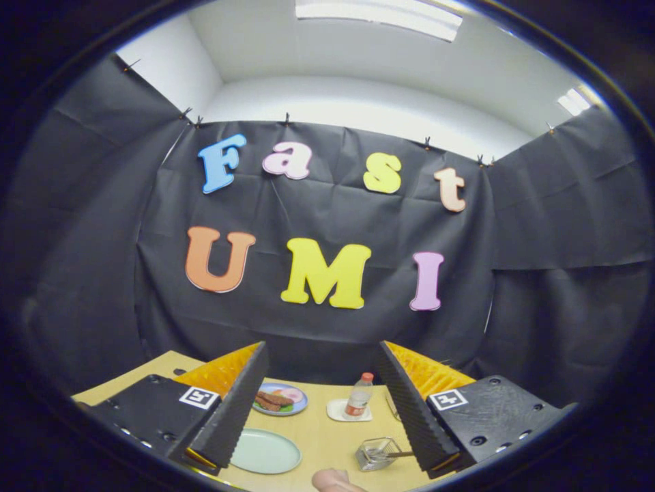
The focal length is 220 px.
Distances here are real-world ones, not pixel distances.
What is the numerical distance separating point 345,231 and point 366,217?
0.389 ft

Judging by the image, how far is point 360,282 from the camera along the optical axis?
880 millimetres

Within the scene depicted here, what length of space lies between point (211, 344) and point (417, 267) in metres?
0.997

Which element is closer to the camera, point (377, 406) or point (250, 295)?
point (377, 406)

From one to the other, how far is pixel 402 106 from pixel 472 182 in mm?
783

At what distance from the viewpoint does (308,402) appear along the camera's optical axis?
21.21 inches

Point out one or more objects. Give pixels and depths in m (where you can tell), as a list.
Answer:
- wooden table (321, 430)
- pale green plate (265, 451)
- small wire cutlery holder (375, 454)
- white coaster (340, 411): 0.490 m

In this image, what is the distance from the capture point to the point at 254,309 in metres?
0.826

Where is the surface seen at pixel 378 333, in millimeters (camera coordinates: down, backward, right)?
(413, -829, 211)

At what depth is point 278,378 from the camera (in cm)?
76.4

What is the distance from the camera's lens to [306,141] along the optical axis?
3.329 feet

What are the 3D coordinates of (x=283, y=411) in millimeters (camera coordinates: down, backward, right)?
(567, -459, -132)

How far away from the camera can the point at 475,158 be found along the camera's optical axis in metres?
1.139

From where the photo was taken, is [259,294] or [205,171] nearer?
[259,294]

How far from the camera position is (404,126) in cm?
113.6

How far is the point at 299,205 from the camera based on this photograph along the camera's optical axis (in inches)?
36.47

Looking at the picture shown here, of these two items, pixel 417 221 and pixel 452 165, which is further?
pixel 452 165

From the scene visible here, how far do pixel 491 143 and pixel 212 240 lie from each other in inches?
81.65
